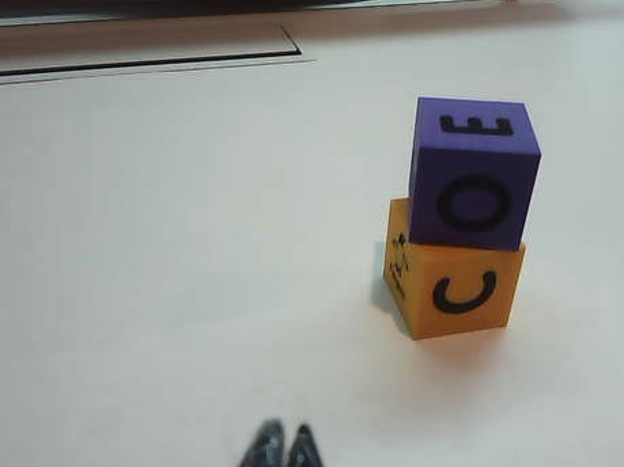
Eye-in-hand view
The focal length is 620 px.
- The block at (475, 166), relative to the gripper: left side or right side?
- Confirmed: right.
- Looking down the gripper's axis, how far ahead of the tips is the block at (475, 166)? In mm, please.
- It's 169mm.
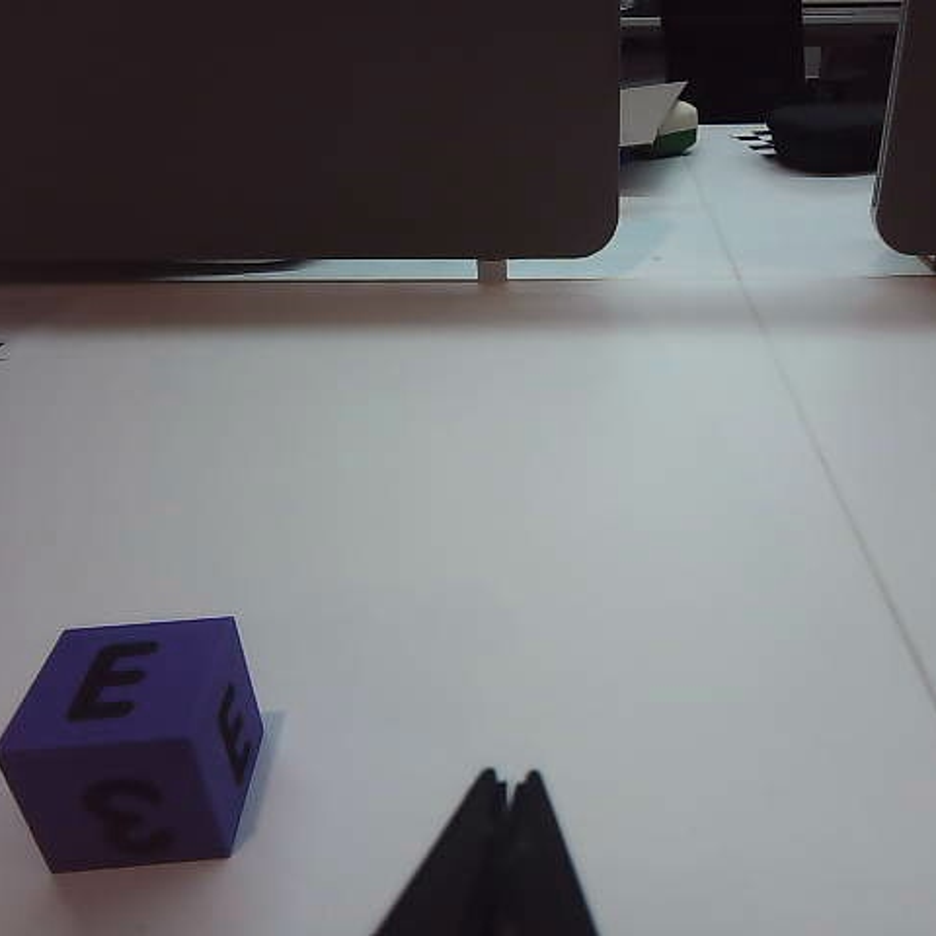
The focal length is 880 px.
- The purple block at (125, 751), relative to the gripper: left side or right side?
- Confirmed: left.
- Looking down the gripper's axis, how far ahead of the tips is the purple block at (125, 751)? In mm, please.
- It's 99mm.
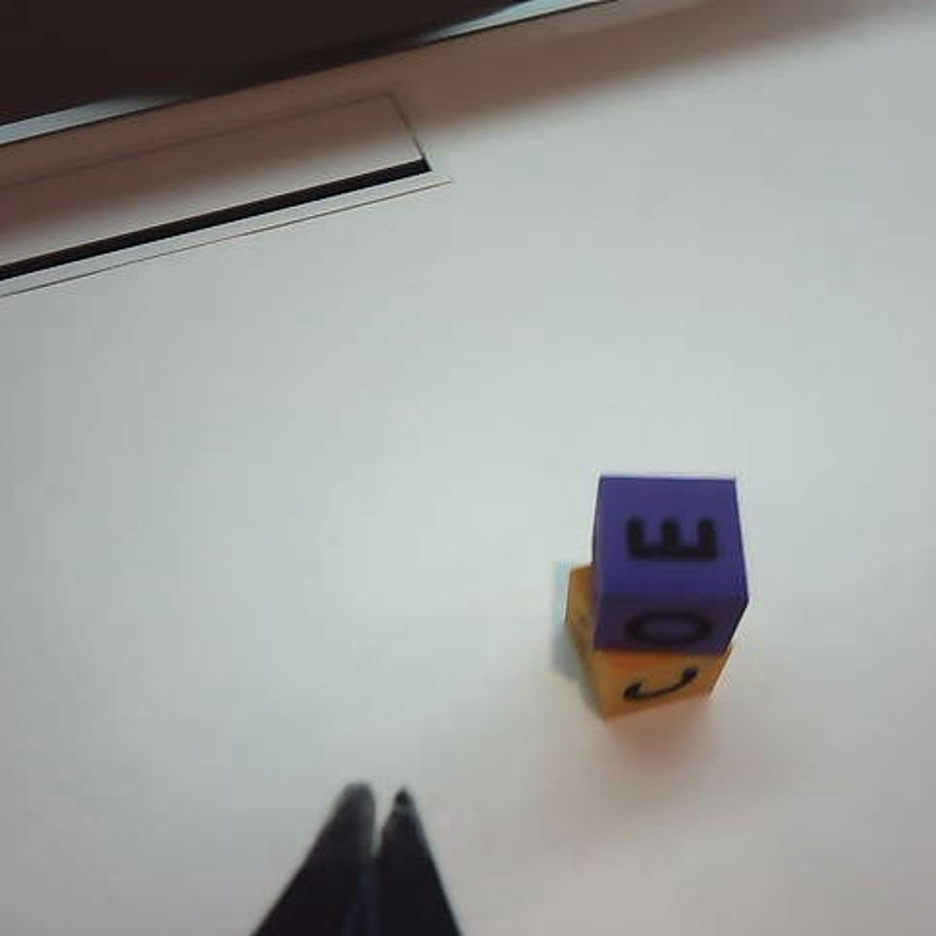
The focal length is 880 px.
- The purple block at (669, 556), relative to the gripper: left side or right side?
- Confirmed: right.
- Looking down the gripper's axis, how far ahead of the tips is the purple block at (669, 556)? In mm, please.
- It's 196mm.
